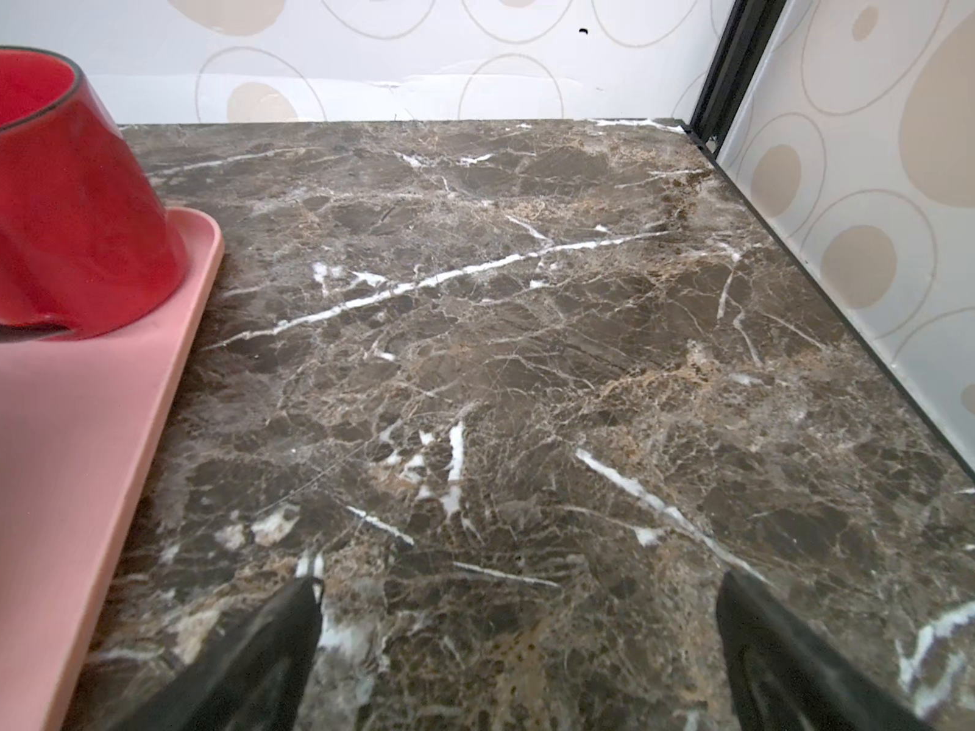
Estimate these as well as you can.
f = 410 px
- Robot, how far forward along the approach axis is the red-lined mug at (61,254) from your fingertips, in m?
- 0.106 m
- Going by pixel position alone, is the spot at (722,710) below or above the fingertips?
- below
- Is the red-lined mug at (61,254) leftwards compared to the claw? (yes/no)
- yes
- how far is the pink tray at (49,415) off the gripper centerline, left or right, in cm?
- 19.4 cm left
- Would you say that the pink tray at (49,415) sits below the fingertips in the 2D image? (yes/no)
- no
